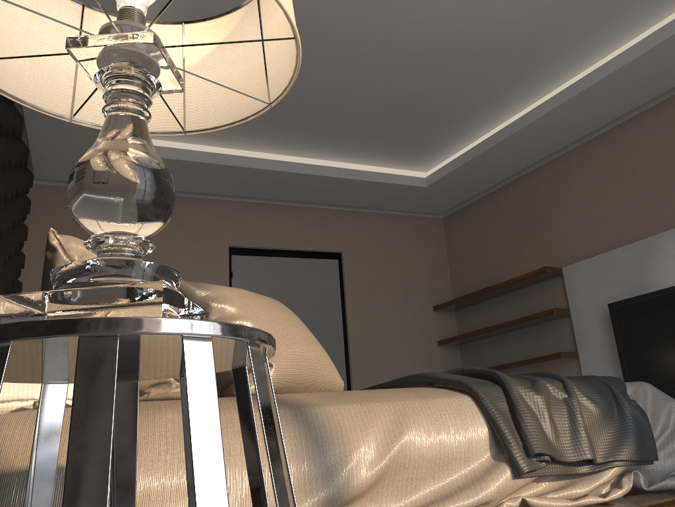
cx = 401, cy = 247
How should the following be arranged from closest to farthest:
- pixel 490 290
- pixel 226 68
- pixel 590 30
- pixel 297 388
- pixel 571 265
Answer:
pixel 226 68 < pixel 297 388 < pixel 590 30 < pixel 571 265 < pixel 490 290

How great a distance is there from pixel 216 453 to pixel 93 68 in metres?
0.54

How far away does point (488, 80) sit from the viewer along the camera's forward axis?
12.8ft

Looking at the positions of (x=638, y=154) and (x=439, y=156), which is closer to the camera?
(x=638, y=154)

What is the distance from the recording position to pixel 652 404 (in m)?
1.75

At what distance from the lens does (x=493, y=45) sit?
355 centimetres

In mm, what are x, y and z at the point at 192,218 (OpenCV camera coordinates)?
(-1694, -234, 4711)

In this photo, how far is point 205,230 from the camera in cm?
473

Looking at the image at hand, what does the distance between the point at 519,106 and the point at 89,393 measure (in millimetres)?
4109

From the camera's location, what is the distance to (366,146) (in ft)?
15.2

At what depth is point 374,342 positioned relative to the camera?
5.07m

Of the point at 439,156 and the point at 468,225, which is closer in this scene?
the point at 439,156

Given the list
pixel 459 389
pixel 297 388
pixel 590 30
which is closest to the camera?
pixel 459 389

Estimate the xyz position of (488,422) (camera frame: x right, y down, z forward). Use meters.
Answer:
(0.22, 0.44, 1.47)

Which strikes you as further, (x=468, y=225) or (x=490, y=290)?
(x=468, y=225)

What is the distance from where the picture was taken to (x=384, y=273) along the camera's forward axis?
210 inches

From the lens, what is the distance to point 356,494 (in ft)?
4.01

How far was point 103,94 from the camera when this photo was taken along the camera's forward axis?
0.75 metres

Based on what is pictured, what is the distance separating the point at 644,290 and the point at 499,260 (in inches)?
56.3

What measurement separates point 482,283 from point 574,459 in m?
3.84

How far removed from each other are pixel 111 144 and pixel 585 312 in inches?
159

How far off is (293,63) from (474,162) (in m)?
3.88

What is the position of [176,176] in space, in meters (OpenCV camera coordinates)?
(-1.70, -0.54, 4.40)
